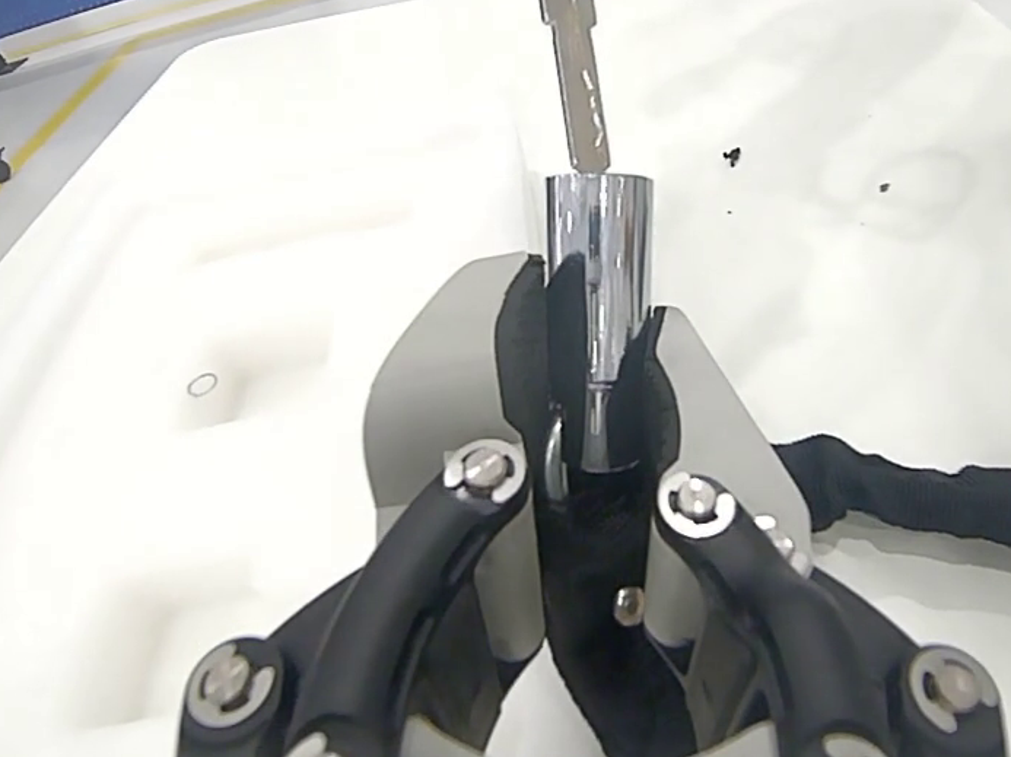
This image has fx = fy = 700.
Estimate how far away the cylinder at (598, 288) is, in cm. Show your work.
Real size ≈ 5.0 cm
Endpoints: (598, 174), (598, 471)
Size in pixels = 471 - 174 = 297 px
Distance = focal length · real size / size in pixels = 700 · 5.0 / 297 = 11.8 cm
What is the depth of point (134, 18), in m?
2.861
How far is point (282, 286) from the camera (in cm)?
27.0
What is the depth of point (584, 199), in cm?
11.9
